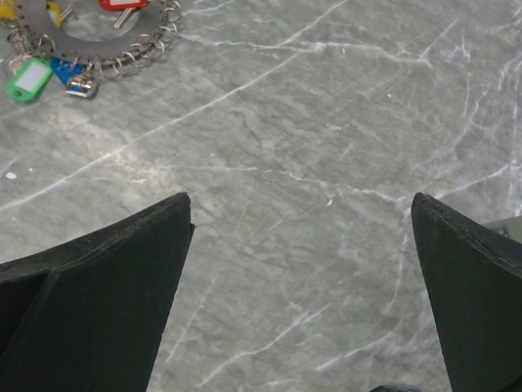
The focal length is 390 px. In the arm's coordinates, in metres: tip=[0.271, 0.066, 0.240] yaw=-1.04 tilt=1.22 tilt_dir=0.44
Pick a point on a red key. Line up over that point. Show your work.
Red key: pixel (114, 0)
Where the gripper would land: (250, 254)
Gap right in the image: about -0.158 m
Gap up in the image: about 0.254 m
Image right, in the arm's axes = (cos(yaw), sin(yaw)) = (cos(-1.04), sin(-1.04)) = (0.506, -0.862)
Image up, in the arm's axes = (-sin(yaw), cos(yaw)) = (0.862, 0.506)
Move = gap right * image right + gap up * image up = -0.158 * (0.506, -0.862) + 0.254 * (0.862, 0.506) = (0.139, 0.265) m
New position = tip + move = (0.271, 0.066) + (0.139, 0.265) = (0.410, 0.331) m
Distance to move = sqrt(0.139^2 + 0.265^2) = 0.299 m
Lined up before moving (within 0.02 m)? 0.299 >= 0.02, so no
